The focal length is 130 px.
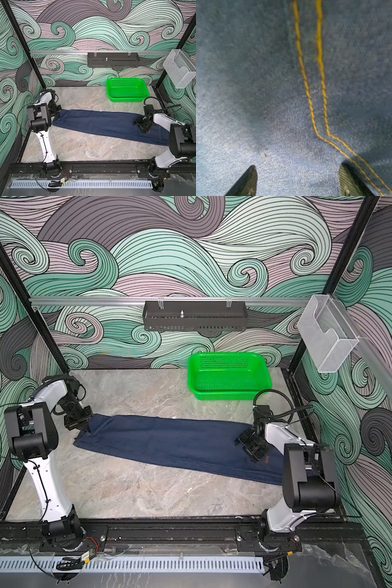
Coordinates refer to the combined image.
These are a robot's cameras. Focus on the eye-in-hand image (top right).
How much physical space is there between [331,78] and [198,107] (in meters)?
0.11

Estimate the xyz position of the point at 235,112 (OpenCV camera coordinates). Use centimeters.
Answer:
(-4.4, 1.1, 9.6)

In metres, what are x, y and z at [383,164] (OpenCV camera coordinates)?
(0.053, 0.037, 0.074)

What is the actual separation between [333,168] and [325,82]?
0.210 feet

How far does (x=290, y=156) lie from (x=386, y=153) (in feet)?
0.21

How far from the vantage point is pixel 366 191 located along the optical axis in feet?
0.21

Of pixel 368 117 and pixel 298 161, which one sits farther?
pixel 298 161

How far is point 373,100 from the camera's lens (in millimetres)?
61

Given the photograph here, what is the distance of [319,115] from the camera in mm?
75

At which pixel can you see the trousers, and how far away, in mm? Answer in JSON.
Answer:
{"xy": [210, 86], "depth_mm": 91}

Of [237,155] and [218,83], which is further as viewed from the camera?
[237,155]

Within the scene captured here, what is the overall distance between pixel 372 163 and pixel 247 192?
7.7cm

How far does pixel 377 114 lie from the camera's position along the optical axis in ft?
0.21

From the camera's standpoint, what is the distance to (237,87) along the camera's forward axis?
8.4 centimetres

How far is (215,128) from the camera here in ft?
0.37

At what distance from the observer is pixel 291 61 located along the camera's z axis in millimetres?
65

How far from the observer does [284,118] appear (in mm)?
84

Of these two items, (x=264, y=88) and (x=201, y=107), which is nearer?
(x=264, y=88)
